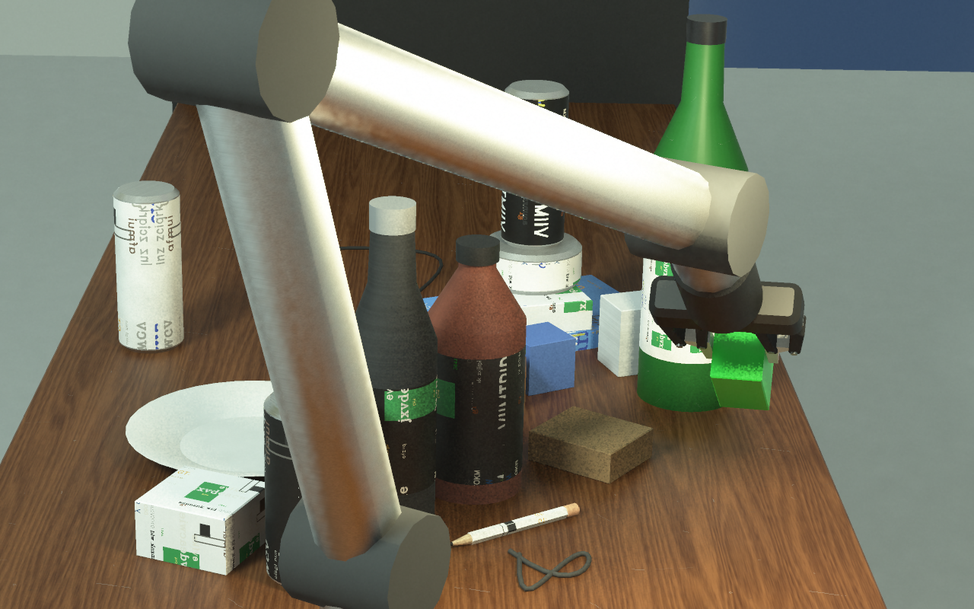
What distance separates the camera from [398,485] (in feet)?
4.439

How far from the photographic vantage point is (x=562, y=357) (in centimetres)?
163.2

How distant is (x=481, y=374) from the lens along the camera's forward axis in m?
1.405

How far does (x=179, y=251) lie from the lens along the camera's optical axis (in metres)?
1.684

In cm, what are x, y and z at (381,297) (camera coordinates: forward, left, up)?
(132.3, 6.7, 0.5)

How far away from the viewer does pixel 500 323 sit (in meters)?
1.401

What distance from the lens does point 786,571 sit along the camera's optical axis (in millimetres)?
1354

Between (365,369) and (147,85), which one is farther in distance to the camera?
(365,369)

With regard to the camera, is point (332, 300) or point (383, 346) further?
point (383, 346)

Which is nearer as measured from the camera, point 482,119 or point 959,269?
point 482,119

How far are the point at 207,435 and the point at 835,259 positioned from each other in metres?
3.035

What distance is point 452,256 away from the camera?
6.400ft

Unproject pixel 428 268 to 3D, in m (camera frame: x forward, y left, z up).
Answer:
(1.916, 0.054, 0.033)

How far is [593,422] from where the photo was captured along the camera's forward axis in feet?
4.989

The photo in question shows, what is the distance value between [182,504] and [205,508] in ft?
0.056

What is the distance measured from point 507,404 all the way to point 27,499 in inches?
13.33

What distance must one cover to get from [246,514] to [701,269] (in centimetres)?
36.9
